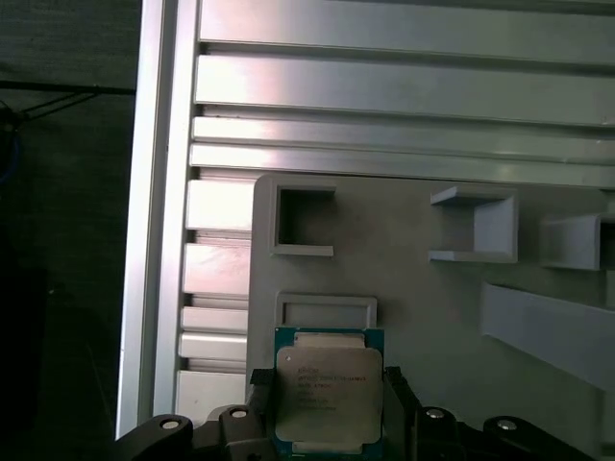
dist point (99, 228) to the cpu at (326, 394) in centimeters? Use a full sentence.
A string stretched from point (99, 228) to the cpu at (326, 394) would measure 112.2 centimetres.
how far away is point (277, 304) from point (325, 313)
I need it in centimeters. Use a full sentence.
The estimated distance from point (277, 304) to point (325, 313) is 2.8 centimetres.
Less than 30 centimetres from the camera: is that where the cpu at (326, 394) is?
yes
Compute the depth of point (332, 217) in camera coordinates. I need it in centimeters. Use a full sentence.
Point (332, 217) is at a depth of 23.2 centimetres.
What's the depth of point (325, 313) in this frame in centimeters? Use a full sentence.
Measured from the camera, point (325, 313) is 21.9 centimetres away.
